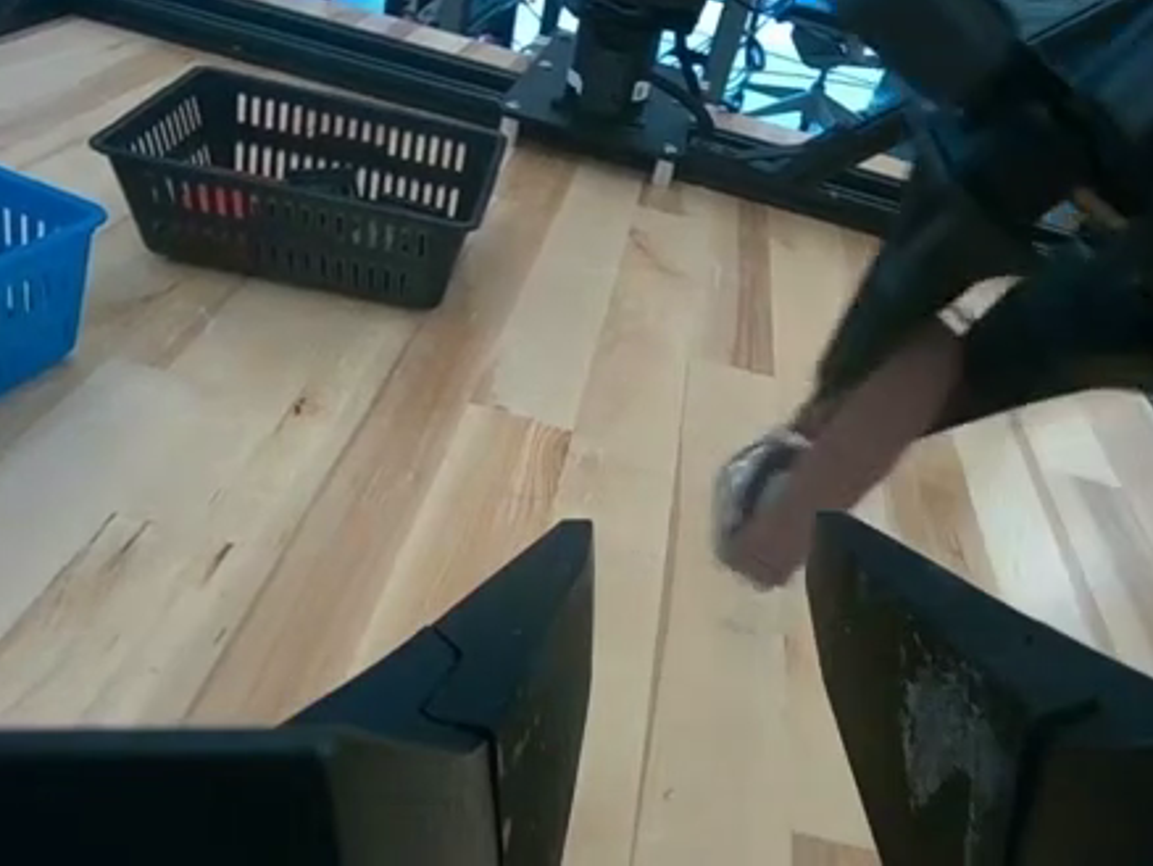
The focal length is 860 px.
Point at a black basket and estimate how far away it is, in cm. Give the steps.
Location: (330, 209)
Edge pixels: (93, 141), (476, 225)
Apparent span = √((476 − 93)² + (225 − 141)²) = 392 px
Real span ≈ 15.1 cm
Depth = focal length × real span ÷ apparent span = 860 × 15.1 ÷ 392 = 33.1 cm
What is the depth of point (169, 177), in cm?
33.8
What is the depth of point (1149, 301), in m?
0.202
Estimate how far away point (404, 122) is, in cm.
42.6
